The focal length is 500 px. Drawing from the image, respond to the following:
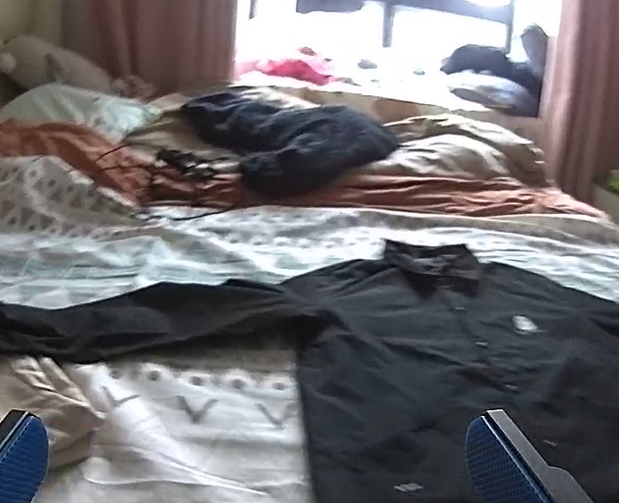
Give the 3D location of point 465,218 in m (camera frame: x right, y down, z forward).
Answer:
(0.357, -0.076, 1.097)

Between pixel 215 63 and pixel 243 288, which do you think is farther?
pixel 215 63

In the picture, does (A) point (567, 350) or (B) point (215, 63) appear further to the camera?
(B) point (215, 63)

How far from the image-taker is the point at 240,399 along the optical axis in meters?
0.494

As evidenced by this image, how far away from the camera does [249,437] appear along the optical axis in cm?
44.2

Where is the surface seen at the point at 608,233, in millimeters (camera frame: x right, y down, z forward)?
(781, -52, 1131)

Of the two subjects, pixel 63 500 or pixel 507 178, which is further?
pixel 507 178

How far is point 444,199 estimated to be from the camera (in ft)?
3.972

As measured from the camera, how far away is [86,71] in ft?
4.696

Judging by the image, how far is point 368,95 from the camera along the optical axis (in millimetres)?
1917

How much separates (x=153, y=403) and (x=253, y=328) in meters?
0.165

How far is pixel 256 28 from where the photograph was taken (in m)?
2.522

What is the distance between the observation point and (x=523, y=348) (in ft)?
2.056

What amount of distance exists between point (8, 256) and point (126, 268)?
0.224 meters

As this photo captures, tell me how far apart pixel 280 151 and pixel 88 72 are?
31.39 inches

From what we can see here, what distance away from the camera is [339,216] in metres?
1.041

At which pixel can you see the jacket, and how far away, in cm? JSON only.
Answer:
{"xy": [494, 378], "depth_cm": 55.2}

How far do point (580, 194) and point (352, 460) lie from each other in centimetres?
187.0
